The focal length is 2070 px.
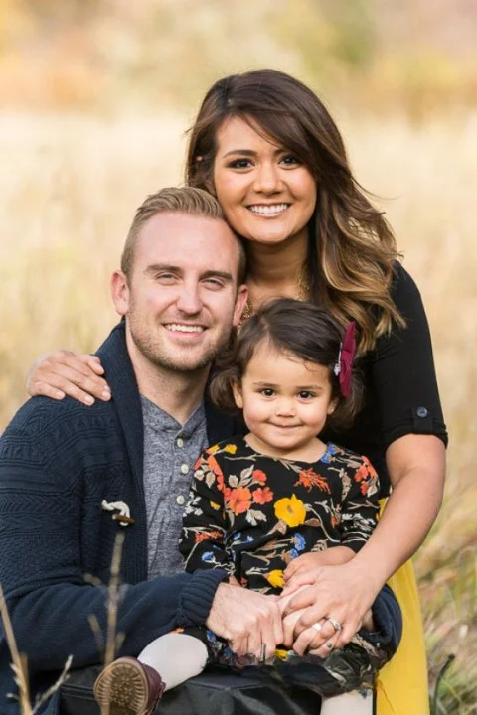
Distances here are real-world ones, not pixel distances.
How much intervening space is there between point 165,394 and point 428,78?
19233 millimetres

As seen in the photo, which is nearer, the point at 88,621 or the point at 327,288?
the point at 88,621

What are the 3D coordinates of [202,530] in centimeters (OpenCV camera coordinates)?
(-10, 46, 550)

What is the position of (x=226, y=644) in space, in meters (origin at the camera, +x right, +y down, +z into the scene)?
(-0.03, 0.73, 5.22)

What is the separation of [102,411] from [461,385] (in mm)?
4740

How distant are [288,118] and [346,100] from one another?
16470mm

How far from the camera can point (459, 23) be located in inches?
1185

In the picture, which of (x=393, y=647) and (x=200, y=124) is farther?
(x=200, y=124)

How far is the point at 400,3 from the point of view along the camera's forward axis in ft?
95.8

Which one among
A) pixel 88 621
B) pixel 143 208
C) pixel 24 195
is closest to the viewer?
pixel 88 621

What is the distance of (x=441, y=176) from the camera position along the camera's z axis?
1449cm

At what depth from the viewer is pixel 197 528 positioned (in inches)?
217

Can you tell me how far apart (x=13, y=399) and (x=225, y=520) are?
3725 mm

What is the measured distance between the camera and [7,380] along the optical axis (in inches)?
369

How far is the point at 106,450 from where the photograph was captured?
557 cm

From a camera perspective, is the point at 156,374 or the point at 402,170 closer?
the point at 156,374

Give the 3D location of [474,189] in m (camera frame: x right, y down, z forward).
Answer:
(1.63, -1.16, 14.27)

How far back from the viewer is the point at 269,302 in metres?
5.93

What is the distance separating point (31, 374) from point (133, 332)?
32 cm

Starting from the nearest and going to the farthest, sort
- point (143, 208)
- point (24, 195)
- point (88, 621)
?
1. point (88, 621)
2. point (143, 208)
3. point (24, 195)

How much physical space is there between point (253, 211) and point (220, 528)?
1.20m

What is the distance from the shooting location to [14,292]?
10.5 meters

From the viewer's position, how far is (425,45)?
27389mm
